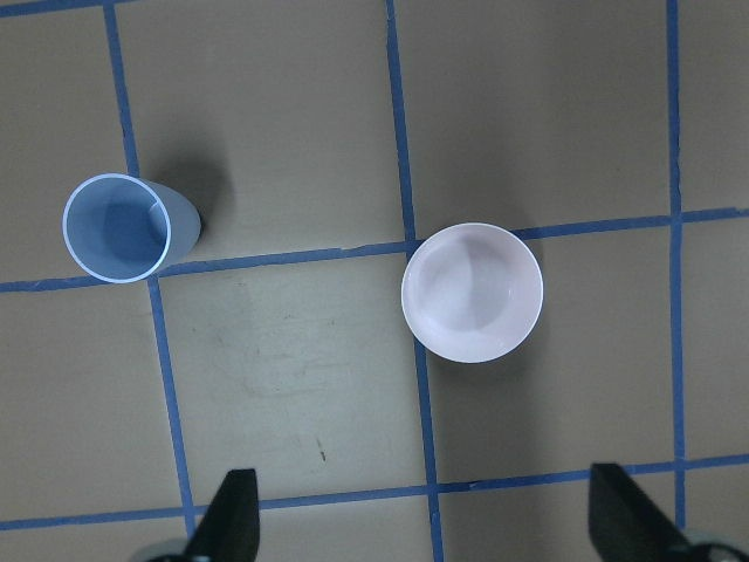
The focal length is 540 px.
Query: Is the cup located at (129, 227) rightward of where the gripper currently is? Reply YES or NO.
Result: NO.
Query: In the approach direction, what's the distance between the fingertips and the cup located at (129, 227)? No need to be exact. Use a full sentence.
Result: Moving straight along its axis, the tool tip reaches the level of the cup located at (129, 227) after 32 centimetres.
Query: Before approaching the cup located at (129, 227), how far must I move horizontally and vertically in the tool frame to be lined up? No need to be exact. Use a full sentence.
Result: In gripper coordinates, pointing the fingers straight at the cup located at (129, 227) calls for a shift of 23 centimetres to the left and 7 centimetres up.
